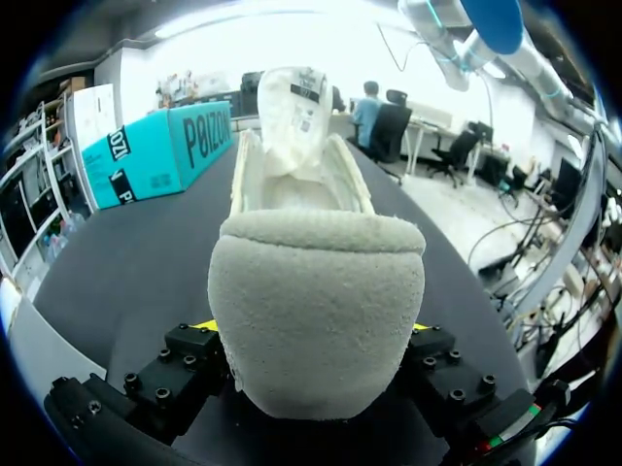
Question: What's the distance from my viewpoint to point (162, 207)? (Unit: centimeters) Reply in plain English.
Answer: From the viewpoint of this photo, point (162, 207) is 27.7 cm away.

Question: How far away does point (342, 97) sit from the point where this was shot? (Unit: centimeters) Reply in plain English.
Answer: The estimated depth of point (342, 97) from the camera is 251.9 cm.

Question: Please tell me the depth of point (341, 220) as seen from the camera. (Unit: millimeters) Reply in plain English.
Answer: The distance between the lens and point (341, 220) is 55 mm.

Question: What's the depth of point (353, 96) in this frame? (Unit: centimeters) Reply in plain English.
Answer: From the viewpoint of this photo, point (353, 96) is 252.1 cm away.

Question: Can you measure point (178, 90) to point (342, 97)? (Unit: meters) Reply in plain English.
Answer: The 3D distance between point (178, 90) and point (342, 97) comes to 2.567 m.

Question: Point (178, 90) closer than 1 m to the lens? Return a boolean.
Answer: false

